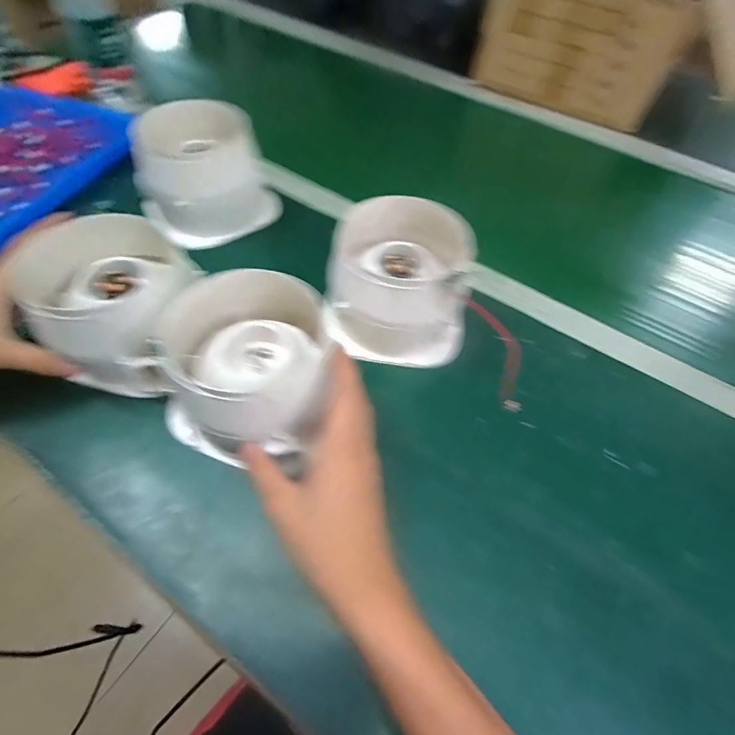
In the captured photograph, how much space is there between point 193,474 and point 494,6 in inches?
31.43

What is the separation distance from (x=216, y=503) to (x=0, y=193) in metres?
0.494

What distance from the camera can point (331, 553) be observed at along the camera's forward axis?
246mm

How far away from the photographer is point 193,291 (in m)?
0.308

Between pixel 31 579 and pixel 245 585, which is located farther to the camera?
pixel 31 579

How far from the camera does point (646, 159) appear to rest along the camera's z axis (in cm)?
66.4

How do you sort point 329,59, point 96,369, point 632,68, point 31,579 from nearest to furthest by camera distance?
point 96,369, point 632,68, point 329,59, point 31,579

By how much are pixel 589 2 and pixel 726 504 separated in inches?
26.60

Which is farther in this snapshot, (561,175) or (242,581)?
(561,175)

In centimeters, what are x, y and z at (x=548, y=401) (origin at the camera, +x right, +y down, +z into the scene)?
(16.7, 3.2, 38.2)

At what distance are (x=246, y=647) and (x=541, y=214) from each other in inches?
30.48

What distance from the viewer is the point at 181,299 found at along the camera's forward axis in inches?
12.03

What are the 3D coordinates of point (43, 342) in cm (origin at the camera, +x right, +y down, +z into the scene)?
(-25.0, -1.9, 31.9)

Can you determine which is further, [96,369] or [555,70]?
[555,70]

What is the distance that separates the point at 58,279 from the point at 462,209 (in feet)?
2.108

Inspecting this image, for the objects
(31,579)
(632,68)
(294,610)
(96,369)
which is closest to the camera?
(294,610)

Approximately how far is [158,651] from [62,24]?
3.625 ft

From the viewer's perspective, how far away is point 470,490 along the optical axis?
33.7 centimetres

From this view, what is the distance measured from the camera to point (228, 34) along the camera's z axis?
39.68 inches

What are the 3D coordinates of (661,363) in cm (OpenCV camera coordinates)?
(28.5, -0.4, 40.1)

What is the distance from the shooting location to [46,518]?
1001 millimetres

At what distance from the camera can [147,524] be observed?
1.007ft

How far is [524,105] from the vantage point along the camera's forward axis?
70.1 centimetres
